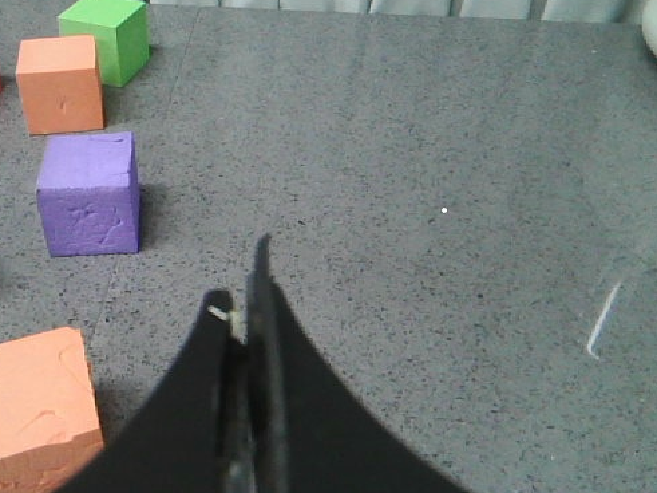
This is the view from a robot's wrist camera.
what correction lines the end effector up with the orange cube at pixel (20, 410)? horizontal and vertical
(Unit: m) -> 0.097 left, 0.135 down
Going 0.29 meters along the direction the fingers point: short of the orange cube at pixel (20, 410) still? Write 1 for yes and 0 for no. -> 0
